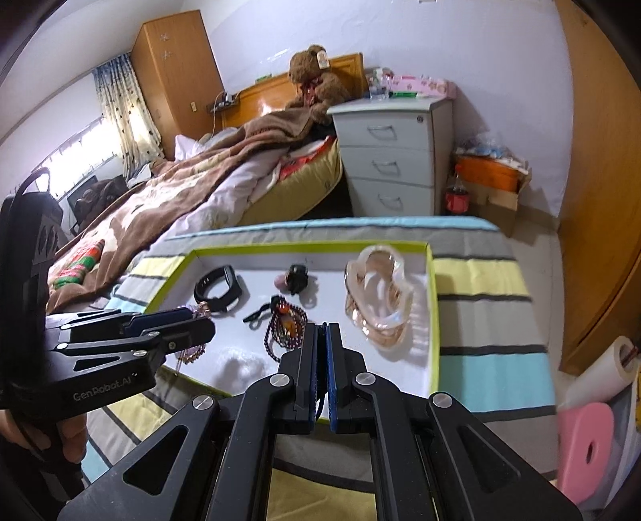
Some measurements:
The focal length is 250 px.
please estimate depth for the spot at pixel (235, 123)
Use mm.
Around 1773 millimetres
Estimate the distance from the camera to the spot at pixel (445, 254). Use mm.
Around 228 millimetres
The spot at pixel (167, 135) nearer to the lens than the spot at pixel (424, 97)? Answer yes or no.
No
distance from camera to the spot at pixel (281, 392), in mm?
Around 71 millimetres
